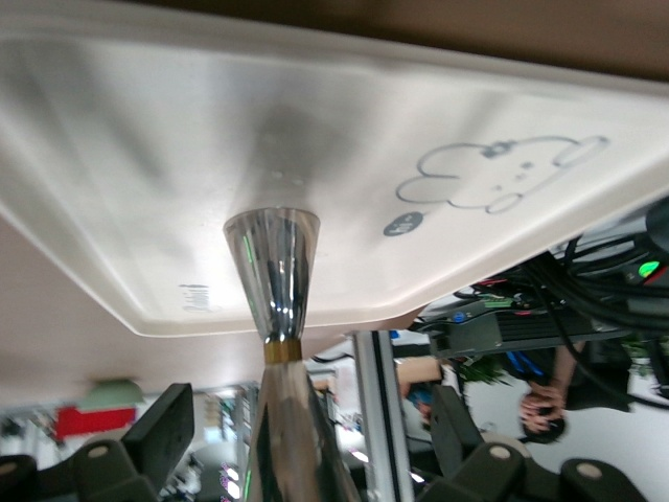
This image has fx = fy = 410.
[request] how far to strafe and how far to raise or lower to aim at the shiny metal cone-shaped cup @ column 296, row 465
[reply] 3 mm to the left and 3 mm down
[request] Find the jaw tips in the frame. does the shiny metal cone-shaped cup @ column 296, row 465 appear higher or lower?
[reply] lower
